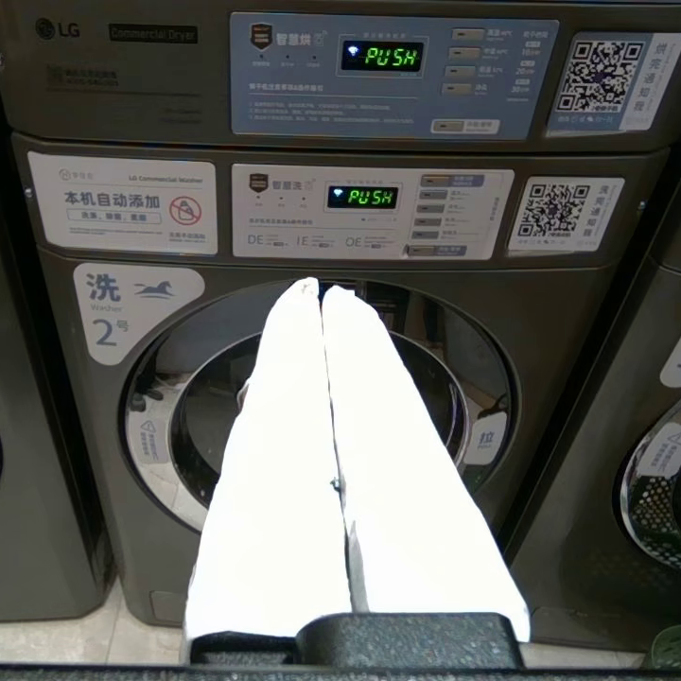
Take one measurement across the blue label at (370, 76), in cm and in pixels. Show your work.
Physical size ≈ 27.8 cm
Endpoints: (231, 73), (542, 81)
Size in the image = √((542 − 231)² + (81 − 73)²) = 311 px
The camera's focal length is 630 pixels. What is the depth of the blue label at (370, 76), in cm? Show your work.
Depth = focal length × physical size ÷ size in the image = 630 × 27.8 ÷ 311 = 56.3 cm
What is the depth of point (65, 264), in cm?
69.4
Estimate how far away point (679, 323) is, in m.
0.722
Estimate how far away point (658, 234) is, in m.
0.696
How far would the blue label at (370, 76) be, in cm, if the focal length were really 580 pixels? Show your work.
Depth = focal length × physical size ÷ size in the image = 580 × 27.8 ÷ 311 = 51.8 cm
